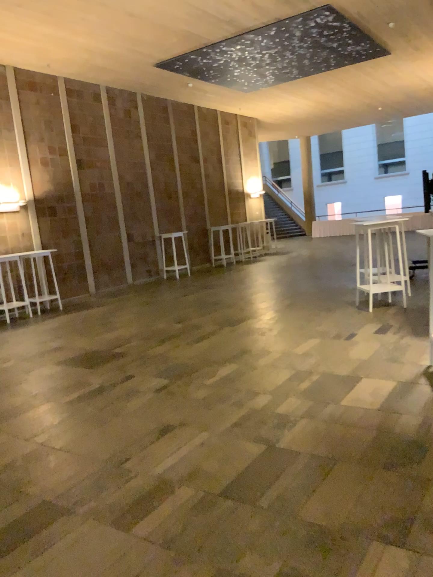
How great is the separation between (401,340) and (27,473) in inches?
143

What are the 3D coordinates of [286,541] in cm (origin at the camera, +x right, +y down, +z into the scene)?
(32, 116, 217)

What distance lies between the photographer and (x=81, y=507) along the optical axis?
259 cm

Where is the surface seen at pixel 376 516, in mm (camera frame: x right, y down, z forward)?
(760, 1104, 2277)

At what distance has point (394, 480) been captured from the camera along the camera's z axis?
8.40 ft

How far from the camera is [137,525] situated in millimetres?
2393

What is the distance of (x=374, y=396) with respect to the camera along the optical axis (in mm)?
3621

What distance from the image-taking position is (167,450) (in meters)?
3.11

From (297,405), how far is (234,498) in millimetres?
1207

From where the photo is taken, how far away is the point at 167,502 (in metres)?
2.56

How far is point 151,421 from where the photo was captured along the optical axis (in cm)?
358

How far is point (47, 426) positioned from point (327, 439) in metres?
2.10

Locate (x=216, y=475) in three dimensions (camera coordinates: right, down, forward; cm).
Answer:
(1, 111, 277)

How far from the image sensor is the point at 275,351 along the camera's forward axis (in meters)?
4.93

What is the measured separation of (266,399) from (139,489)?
54.3 inches

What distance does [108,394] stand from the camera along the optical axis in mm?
4242
